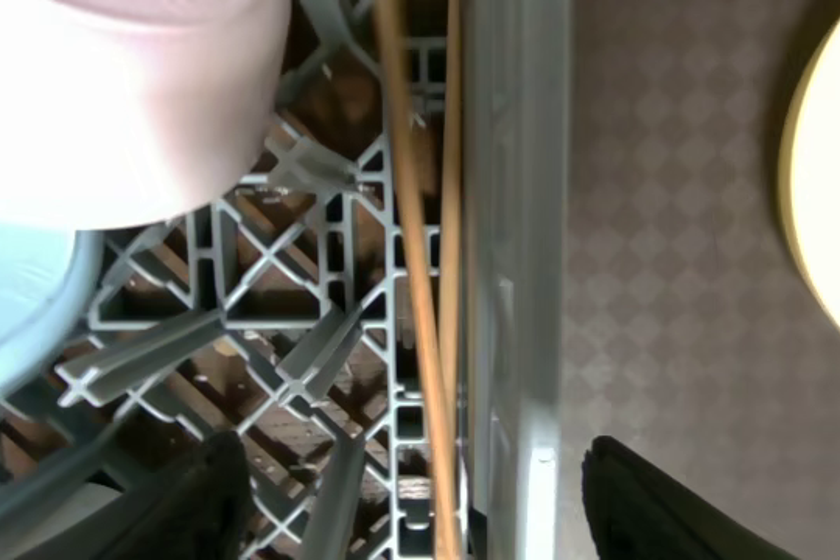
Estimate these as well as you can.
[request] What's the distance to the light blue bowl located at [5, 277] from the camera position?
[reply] 129 mm.
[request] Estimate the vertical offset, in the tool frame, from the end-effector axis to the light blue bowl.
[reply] Up: 16 mm.
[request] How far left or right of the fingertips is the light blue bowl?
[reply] Left: 105 mm.
